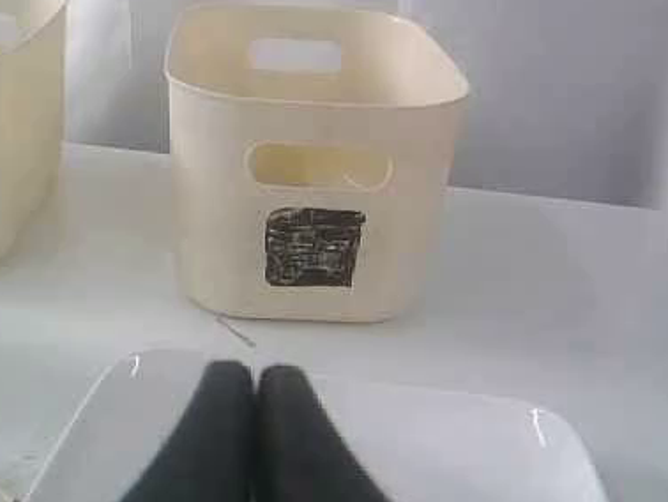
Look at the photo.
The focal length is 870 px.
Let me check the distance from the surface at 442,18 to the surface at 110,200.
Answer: Close to 12.6 inches.
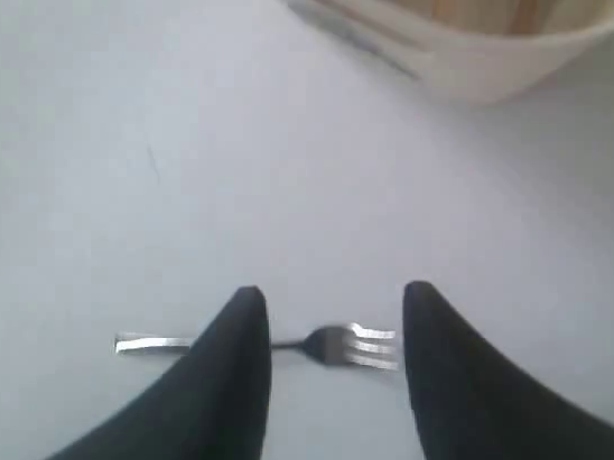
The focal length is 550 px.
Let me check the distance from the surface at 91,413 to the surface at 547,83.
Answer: Close to 12.0 inches.
